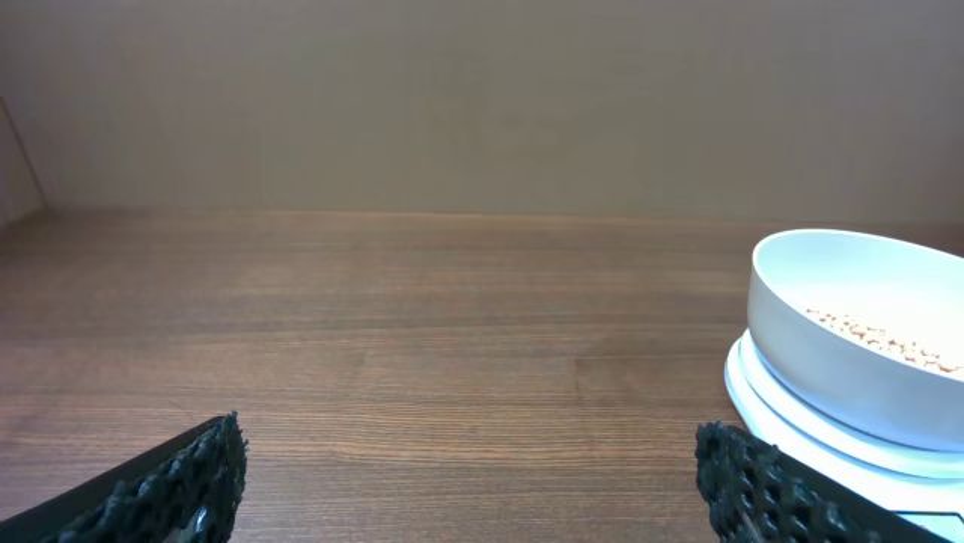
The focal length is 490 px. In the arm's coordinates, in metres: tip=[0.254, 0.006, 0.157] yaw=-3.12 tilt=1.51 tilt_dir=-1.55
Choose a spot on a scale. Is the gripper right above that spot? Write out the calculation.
Scale: at (909, 477)
Going straight down, the gripper lands: below the picture
Error right in the picture ≈ 0.236 m
Error up in the picture ≈ 0.109 m
Picture right, in the arm's axes = (cos(yaw), sin(yaw)) = (cos(-3.12), sin(-3.12)) = (-1.000, -0.022)
Picture up, in the arm's axes = (-sin(yaw), cos(yaw)) = (0.022, -1.000)
Move = error right × picture right + error up × picture up = 0.236 × (-1.000, -0.022) + 0.109 × (0.022, -1.000) = (-0.234, -0.114) m
New position = tip + move = (0.254, 0.006) + (-0.234, -0.114) = (0.020, -0.108) m
Length of the move = √((-0.234)² + (-0.114)²) = 0.260 m
Lined up (within 0.02 m)? 0.260 ≥ 0.02, so no
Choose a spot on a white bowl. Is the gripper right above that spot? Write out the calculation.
White bowl: at (875, 278)
Going straight down, the gripper lands: below the picture
Error right in the picture ≈ 0.287 m
Error up in the picture ≈ 0.238 m
Picture right, in the arm's axes = (cos(yaw), sin(yaw)) = (cos(-3.12), sin(-3.12)) = (-1.000, -0.022)
Picture up, in the arm's axes = (-sin(yaw), cos(yaw)) = (0.022, -1.000)
Move = error right × picture right + error up × picture up = 0.287 × (-1.000, -0.022) + 0.238 × (0.022, -1.000) = (-0.282, -0.244) m
New position = tip + move = (0.254, 0.006) + (-0.282, -0.244) = (-0.028, -0.238) m
Length of the move = √((-0.282)² + (-0.244)²) = 0.373 m
Lined up (within 0.02 m)? 0.373 ≥ 0.02, so no
